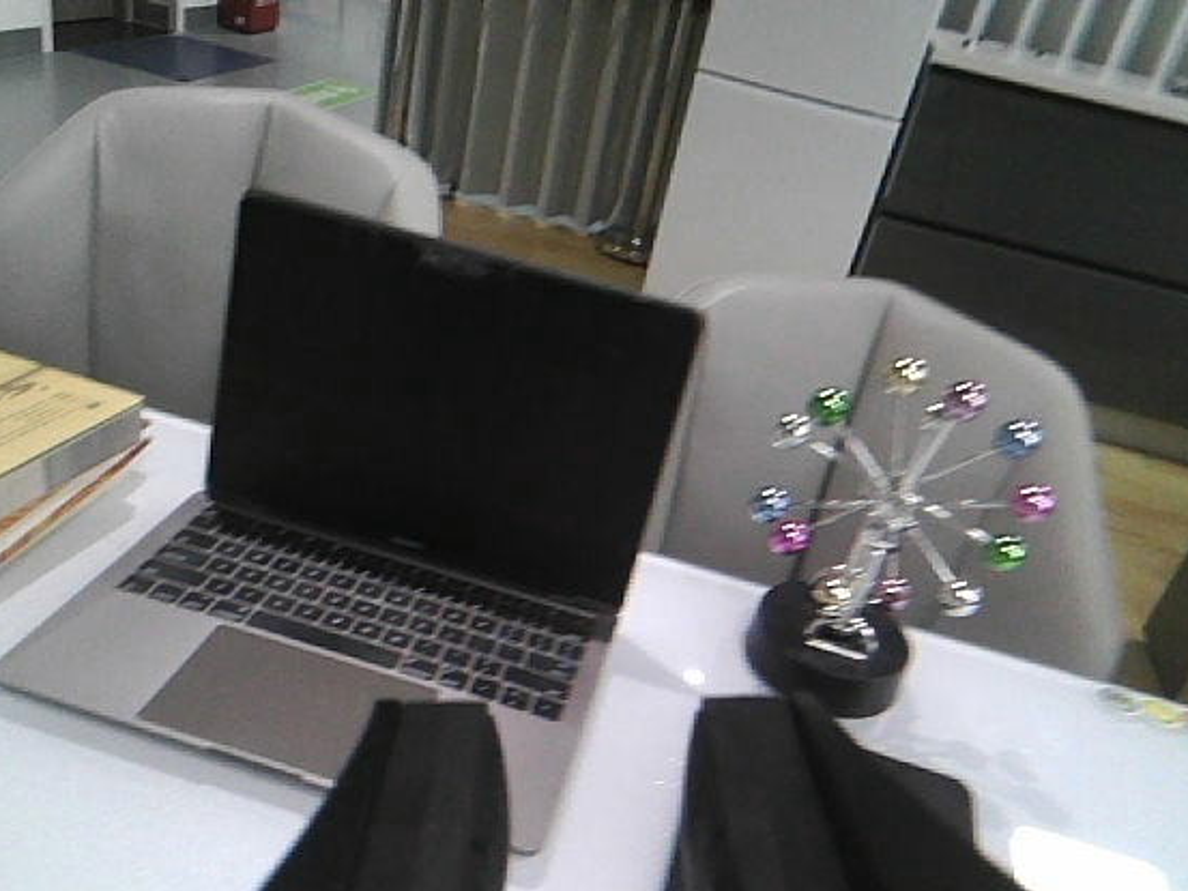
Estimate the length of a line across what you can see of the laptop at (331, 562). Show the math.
Actual size ~ 31.8 cm
Edge pixels: (267, 765), (434, 240)
Size in pixels = sqrt((434 - 267)**2 + (765 - 240)**2) = 551 px
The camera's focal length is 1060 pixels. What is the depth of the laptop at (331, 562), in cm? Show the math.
Distance = focal length * actual size / size in pixels = 1060 * 31.8 / 551 = 61.2 cm
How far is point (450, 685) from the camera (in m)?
0.609
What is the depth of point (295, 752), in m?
0.543
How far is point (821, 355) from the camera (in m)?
0.921
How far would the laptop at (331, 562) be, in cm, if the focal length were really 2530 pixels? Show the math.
Distance = focal length * actual size / size in pixels = 2530 * 31.8 / 551 = 146.0 cm
